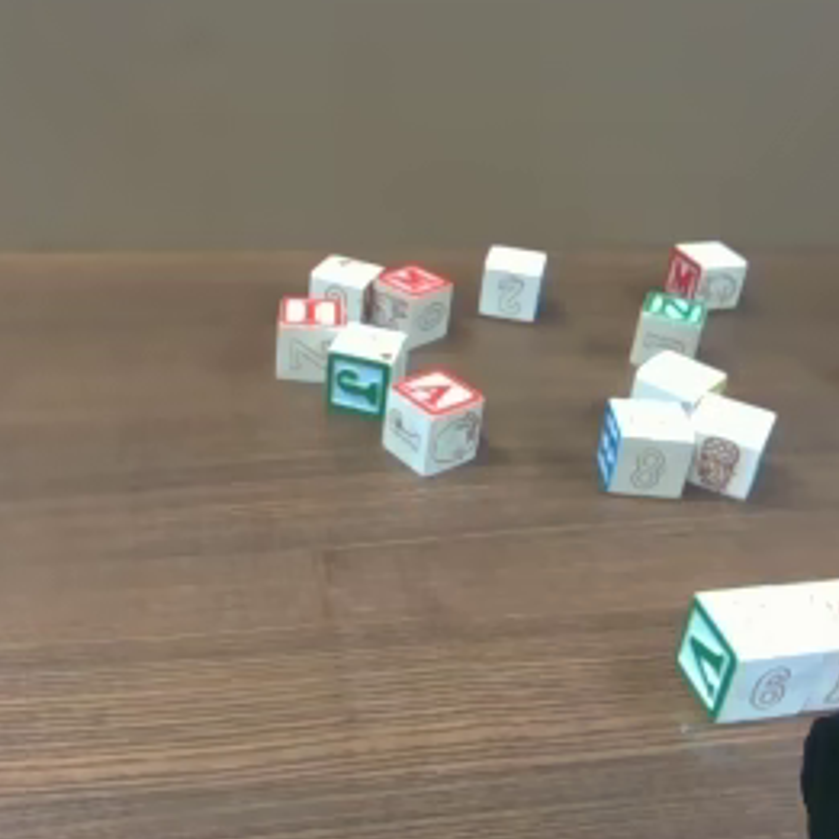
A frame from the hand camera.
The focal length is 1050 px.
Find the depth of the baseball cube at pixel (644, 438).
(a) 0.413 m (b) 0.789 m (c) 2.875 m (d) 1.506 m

a

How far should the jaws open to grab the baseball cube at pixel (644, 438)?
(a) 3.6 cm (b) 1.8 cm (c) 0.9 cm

a

